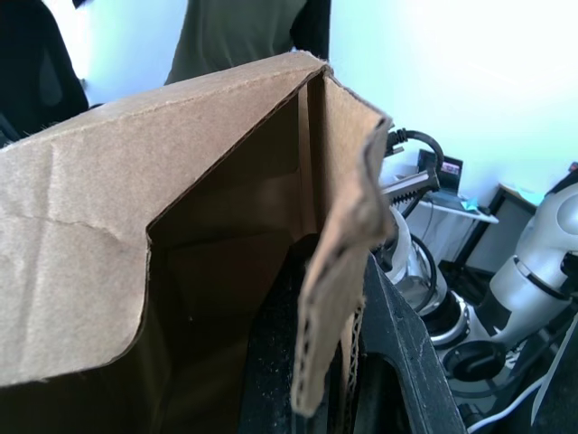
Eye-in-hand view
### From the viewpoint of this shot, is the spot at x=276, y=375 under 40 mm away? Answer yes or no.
no

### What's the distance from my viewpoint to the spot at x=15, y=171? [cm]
Somewhere near 7.0 cm.

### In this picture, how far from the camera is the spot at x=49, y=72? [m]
Looks like 0.880 m.

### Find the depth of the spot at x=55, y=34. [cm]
Depth: 88.9 cm.

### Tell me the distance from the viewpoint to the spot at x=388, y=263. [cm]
The depth is 27.2 cm.

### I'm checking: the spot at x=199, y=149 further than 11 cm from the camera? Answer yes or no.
no

